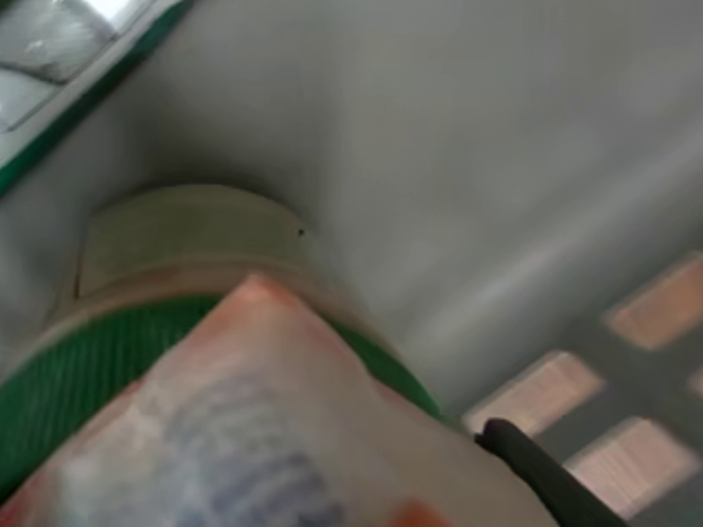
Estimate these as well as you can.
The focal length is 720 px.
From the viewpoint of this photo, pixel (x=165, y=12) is 110 mm away.
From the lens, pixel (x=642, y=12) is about 157 mm away.
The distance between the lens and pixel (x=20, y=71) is 104 mm.
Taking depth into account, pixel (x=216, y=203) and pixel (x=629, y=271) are 93 mm apart.
